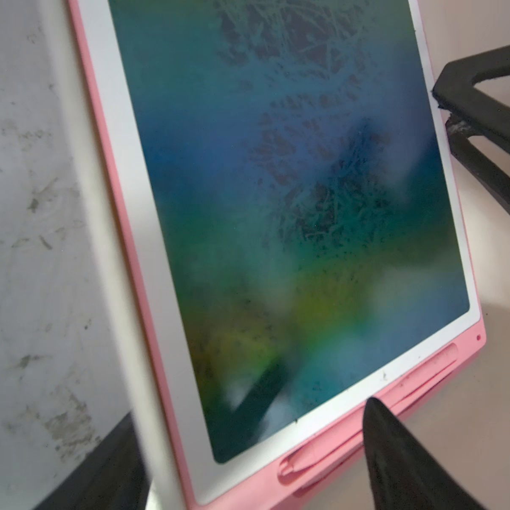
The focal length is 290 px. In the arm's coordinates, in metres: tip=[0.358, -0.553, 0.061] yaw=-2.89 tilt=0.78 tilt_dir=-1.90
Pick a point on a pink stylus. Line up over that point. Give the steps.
Pink stylus: at (322, 450)
Spot straight below the gripper: (262, 409)
Error right in the picture ≈ 0.027 m
Error up in the picture ≈ -0.018 m
Picture right, in the arm's axes = (cos(yaw), sin(yaw)) = (cos(-2.89), sin(-2.89)) = (-0.969, -0.249)
Picture up, in the arm's axes = (-sin(yaw), cos(yaw)) = (0.249, -0.969)
Move = error right · picture right + error up · picture up = 0.027 · (-0.969, -0.249) + (-0.018) · (0.249, -0.969) = (-0.031, 0.011) m
New position = tip + move = (0.358, -0.553) + (-0.031, 0.011) = (0.327, -0.542) m
Length of the move = √((-0.031)² + 0.011²) = 0.033 m
Already lined up (within 0.02 m)? 0.033 ≥ 0.02, so no
